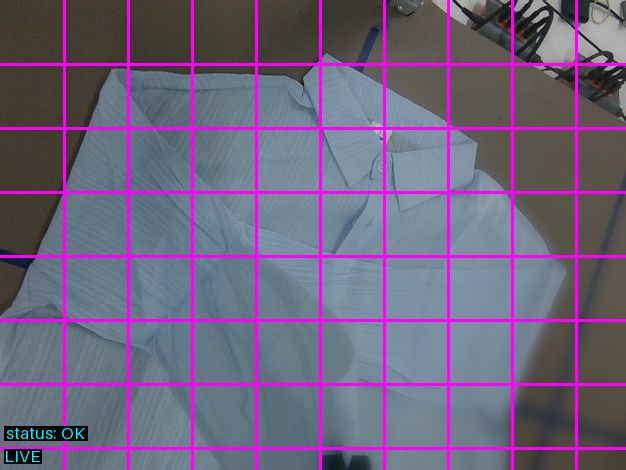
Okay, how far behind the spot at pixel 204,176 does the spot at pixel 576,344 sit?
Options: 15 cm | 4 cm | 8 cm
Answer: 15 cm
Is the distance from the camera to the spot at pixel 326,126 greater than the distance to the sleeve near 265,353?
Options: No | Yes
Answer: Yes
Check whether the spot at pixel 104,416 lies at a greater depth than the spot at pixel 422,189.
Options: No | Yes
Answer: No
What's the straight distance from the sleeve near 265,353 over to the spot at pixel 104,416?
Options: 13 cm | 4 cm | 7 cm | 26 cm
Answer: 26 cm
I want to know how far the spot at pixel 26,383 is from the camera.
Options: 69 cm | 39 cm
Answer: 39 cm
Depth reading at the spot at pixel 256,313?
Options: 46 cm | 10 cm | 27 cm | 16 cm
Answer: 27 cm
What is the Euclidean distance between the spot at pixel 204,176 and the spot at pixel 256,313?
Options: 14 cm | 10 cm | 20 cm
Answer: 20 cm
